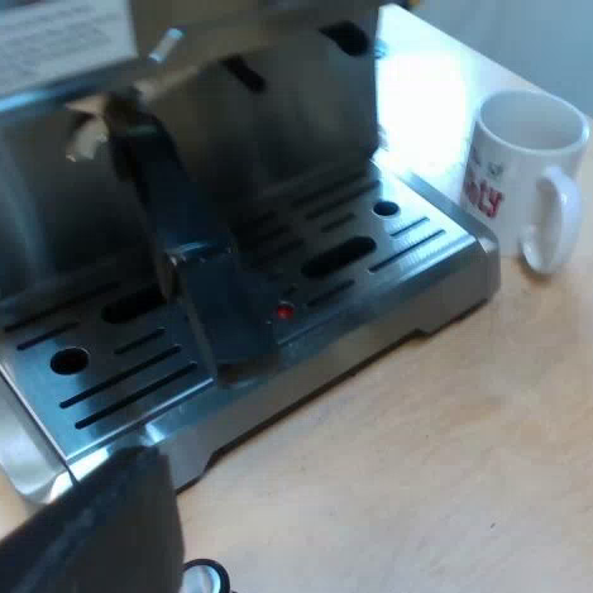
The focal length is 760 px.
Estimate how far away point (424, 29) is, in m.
0.821
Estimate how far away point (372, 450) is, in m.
0.444
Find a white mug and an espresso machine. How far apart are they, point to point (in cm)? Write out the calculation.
White mug: at (529, 138), depth ≈ 58.2 cm
Espresso machine: at (200, 240), depth ≈ 26.4 cm
Gap across the image ≈ 20.4 cm
Depth gap = 58.2 - 26.4 = 31.8 cm
Total distance = √(gap across the image² + depth gap²) = √(20.4² + 31.8²) = 37.8 cm
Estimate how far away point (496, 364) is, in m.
0.501
